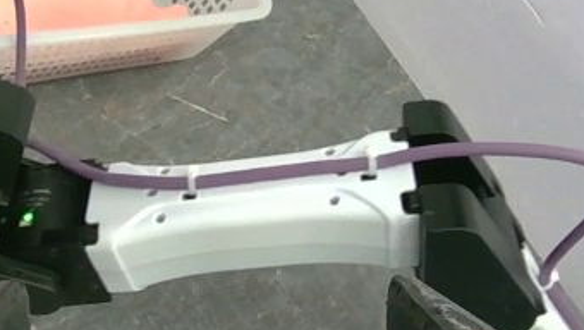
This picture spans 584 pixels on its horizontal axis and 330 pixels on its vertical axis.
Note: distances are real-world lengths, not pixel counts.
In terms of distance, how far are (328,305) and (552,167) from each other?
1.344 feet

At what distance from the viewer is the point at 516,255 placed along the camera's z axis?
415mm

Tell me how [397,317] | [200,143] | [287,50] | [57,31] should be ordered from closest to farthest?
[397,317], [57,31], [200,143], [287,50]

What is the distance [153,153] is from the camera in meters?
0.697

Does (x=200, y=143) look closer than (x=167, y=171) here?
No

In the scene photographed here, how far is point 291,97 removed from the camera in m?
0.865

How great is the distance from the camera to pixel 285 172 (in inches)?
15.72

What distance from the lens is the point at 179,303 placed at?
61.1cm

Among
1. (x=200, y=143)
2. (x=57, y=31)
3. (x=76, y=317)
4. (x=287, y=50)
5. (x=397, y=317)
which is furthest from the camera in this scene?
(x=287, y=50)

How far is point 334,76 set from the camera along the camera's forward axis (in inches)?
36.91

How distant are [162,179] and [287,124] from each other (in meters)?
0.437

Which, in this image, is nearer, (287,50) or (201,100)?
(201,100)

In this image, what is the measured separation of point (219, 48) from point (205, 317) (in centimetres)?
34.7

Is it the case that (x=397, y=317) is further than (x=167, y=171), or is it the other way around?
(x=167, y=171)

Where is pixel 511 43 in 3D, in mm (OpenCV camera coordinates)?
(272, -152, 979)

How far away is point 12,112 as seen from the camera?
1.165 feet

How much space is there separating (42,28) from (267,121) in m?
0.271

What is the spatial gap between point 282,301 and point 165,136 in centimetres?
19.6

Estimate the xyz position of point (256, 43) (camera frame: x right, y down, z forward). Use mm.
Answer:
(-46, -143, 891)

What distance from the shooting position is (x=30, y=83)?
66.0 centimetres

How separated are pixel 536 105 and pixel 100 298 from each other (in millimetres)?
703

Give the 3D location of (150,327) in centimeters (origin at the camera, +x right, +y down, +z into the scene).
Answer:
(-11.5, 13.0, 58.0)

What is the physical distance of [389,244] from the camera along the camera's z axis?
39.1 centimetres
